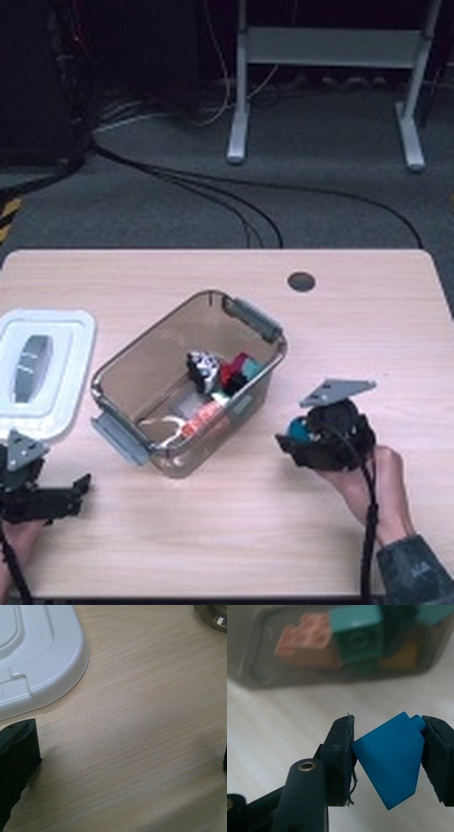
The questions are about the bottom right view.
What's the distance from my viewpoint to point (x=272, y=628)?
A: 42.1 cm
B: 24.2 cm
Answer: B
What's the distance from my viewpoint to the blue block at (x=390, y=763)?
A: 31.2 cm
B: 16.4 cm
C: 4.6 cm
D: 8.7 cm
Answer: D
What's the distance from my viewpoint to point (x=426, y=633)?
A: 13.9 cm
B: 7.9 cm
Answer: A
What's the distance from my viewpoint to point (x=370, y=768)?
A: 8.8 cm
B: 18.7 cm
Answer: A
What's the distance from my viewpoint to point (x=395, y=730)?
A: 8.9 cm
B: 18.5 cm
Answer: A
